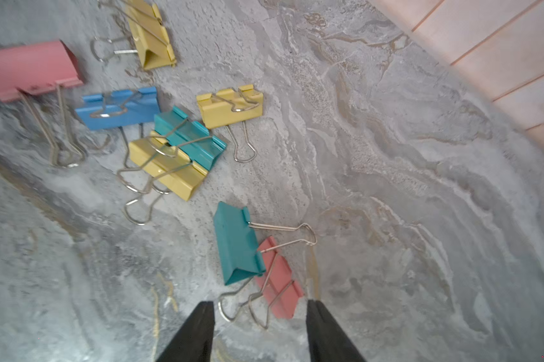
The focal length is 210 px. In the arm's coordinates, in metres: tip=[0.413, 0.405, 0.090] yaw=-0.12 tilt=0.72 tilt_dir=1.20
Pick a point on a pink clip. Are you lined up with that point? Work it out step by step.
Pink clip: pixel (279, 279)
Going straight down, the gripper lands at: (241, 282)
Error right in the image ≈ 0.028 m
Error up in the image ≈ 0.002 m
Image right, in the arm's axes = (cos(yaw), sin(yaw)) = (cos(-0.12), sin(-0.12)) = (0.993, -0.120)
Image up, in the arm's axes = (-sin(yaw), cos(yaw)) = (0.120, 0.993)
Move = error right × image right + error up × image up = 0.028 × (0.993, -0.120) + 0.002 × (0.120, 0.993) = (0.028, -0.001) m
Goal = tip + move = (0.413, 0.405) + (0.028, -0.001) = (0.441, 0.404) m
Distance to move = √(0.028² + (-0.001)²) = 0.028 m
Lined up (within 0.02 m)? 0.028 ≥ 0.02, so no
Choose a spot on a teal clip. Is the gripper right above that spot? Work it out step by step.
Teal clip: pixel (236, 243)
Going straight down, the gripper lands at: (241, 282)
Error right in the image ≈ -0.009 m
Error up in the image ≈ 0.028 m
Image right, in the arm's axes = (cos(yaw), sin(yaw)) = (cos(-0.12), sin(-0.12)) = (0.993, -0.120)
Image up, in the arm's axes = (-sin(yaw), cos(yaw)) = (0.120, 0.993)
Move = error right × image right + error up × image up = -0.009 × (0.993, -0.120) + 0.028 × (0.120, 0.993) = (-0.006, 0.029) m
Goal = tip + move = (0.413, 0.405) + (-0.006, 0.029) = (0.407, 0.434) m
Distance to move = √((-0.006)² + 0.029²) = 0.030 m
Lined up (within 0.02 m)? 0.030 ≥ 0.02, so no
